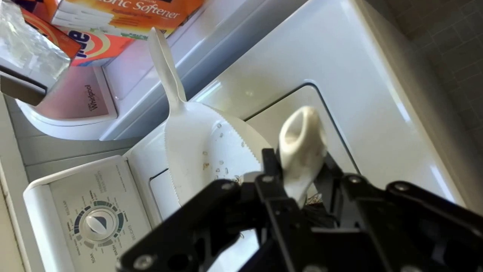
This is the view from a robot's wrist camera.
- Hooking the white handle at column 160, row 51 and towing it leftward across the picture would take it which way, toward the centre or away from the centre? Format: JSON
- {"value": "away from the centre"}
- If this photo were flipped vertically, which side would the white handle be on, left or right? Format: JSON
- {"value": "left"}
- Turn the image upside down: which of the white handle or the white dustpan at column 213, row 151 would now appear lower? Format: JSON
- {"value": "the white handle"}
